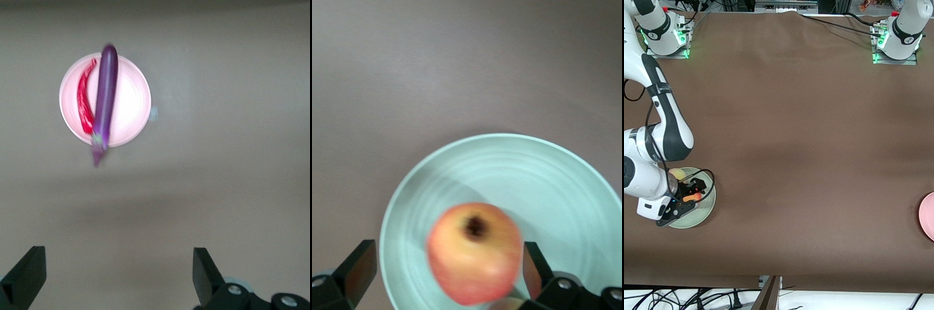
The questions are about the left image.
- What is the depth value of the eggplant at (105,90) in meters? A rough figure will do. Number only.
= 0.51
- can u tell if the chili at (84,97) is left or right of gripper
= left
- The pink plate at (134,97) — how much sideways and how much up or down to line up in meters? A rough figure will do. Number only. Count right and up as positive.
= 0.01, 0.16
